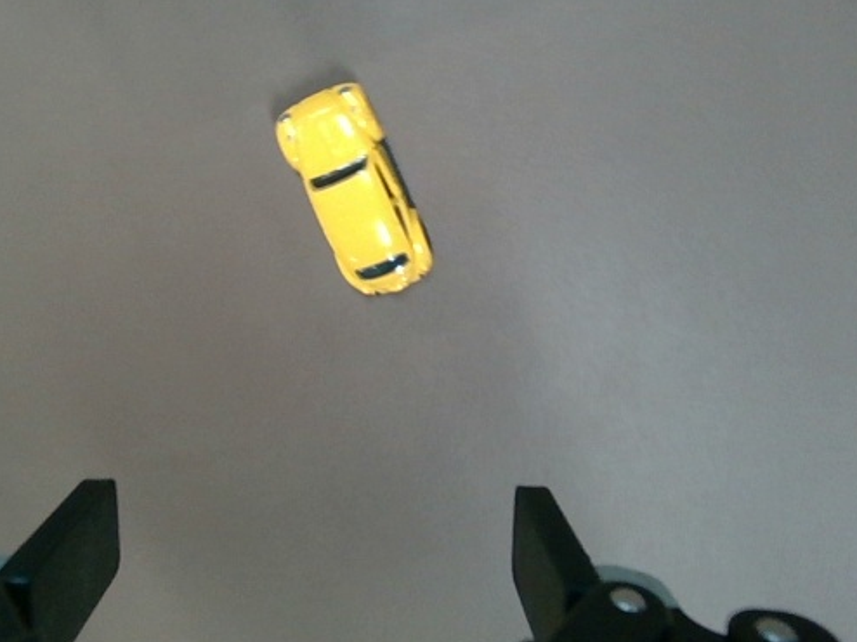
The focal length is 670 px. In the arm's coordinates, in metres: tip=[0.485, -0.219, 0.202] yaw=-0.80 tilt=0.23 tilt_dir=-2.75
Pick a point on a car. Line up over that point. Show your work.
Car: pixel (354, 188)
Where the gripper would land: (368, 286)
Error right in the image ≈ -0.006 m
Error up in the image ≈ 0.050 m
Image right, in the arm's axes = (cos(yaw), sin(yaw)) = (cos(-0.80), sin(-0.80)) = (0.697, -0.717)
Image up, in the arm's axes = (-sin(yaw), cos(yaw)) = (0.717, 0.697)
Move = error right × image right + error up × image up = -0.006 × (0.697, -0.717) + 0.050 × (0.717, 0.697) = (0.032, 0.039) m
Goal = tip + move = (0.485, -0.219) + (0.032, 0.039) = (0.517, -0.180) m
Distance to move = √(0.032² + 0.039²) = 0.050 m
Lined up already (within 0.02 m)? 0.050 ≥ 0.02, so no
